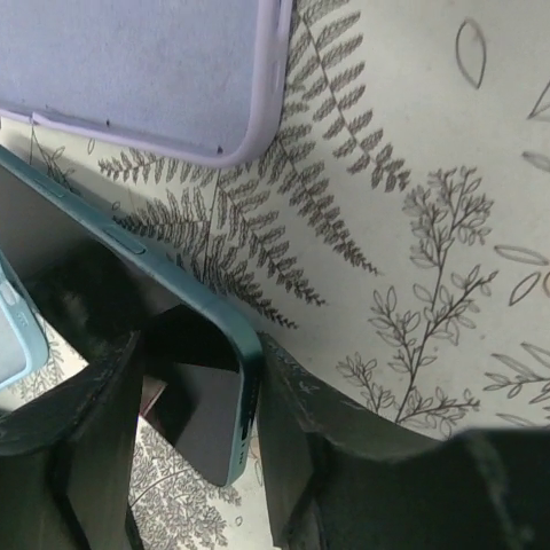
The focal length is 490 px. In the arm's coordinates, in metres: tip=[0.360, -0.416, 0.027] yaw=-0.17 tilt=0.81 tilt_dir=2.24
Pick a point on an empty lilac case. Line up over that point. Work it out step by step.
Empty lilac case: at (117, 69)
Going straight down, the gripper lands at: (197, 342)
Offset right in the picture ≈ -0.039 m
Offset up in the picture ≈ 0.077 m
Picture right, in the arm's axes = (cos(yaw), sin(yaw)) = (cos(-0.17), sin(-0.17)) = (0.986, -0.169)
Picture up, in the arm's axes = (-sin(yaw), cos(yaw)) = (0.169, 0.986)
Move = offset right × picture right + offset up × picture up = -0.039 × (0.986, -0.169) + 0.077 × (0.169, 0.986) = (-0.025, 0.083) m
Target = tip + move = (0.360, -0.416) + (-0.025, 0.083) = (0.335, -0.333) m
Distance to move = √((-0.025)² + 0.083²) = 0.087 m
Lined up before moving (within 0.02 m)? 0.087 ≥ 0.02, so no
